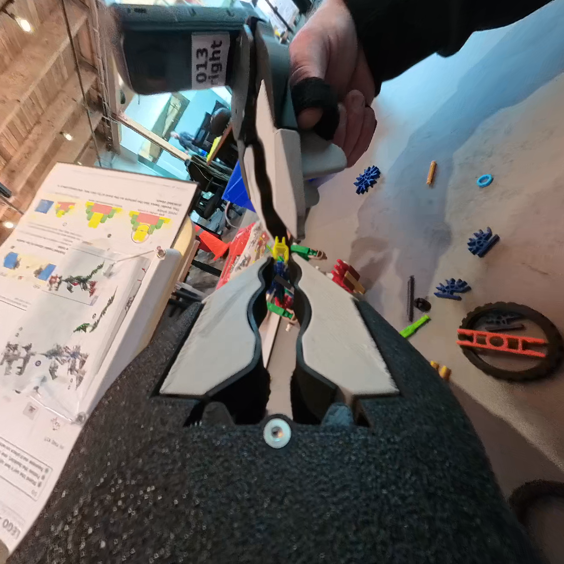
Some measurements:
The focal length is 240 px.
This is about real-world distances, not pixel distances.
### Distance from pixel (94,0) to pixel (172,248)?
580.5 cm

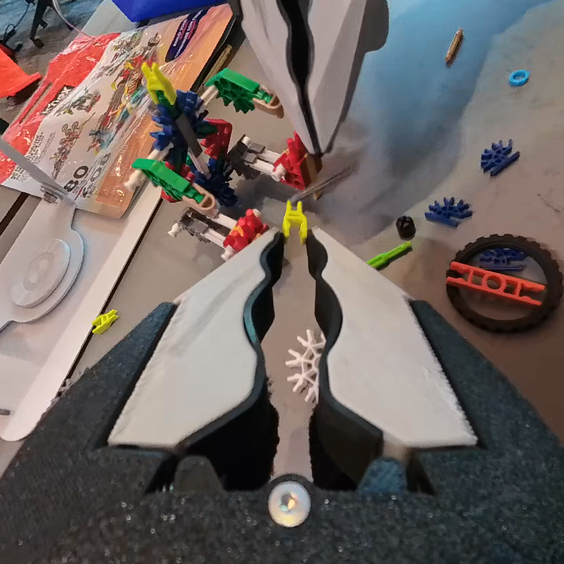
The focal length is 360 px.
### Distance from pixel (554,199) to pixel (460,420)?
15.4 cm

